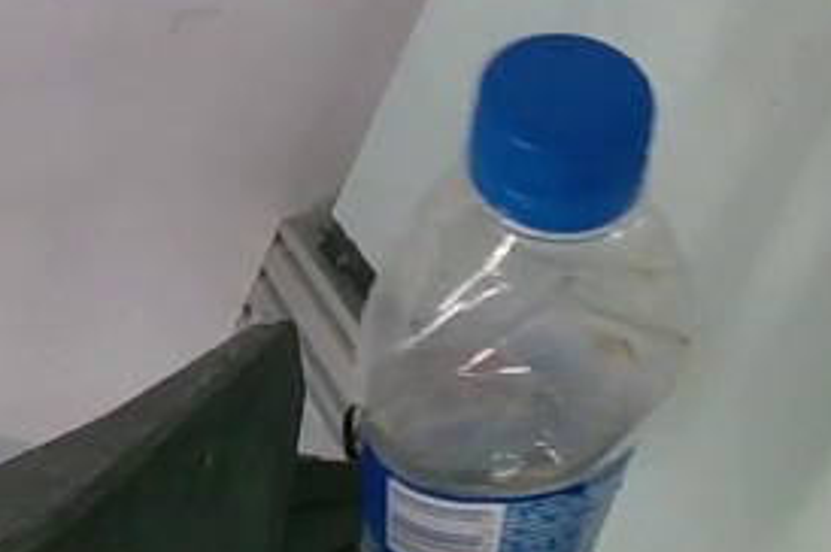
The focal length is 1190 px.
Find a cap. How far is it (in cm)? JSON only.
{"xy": [562, 125], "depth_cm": 18.6}
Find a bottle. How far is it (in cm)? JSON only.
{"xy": [529, 316], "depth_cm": 22.2}
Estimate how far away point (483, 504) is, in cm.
25.5
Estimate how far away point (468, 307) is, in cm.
22.2
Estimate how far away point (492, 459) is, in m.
0.25
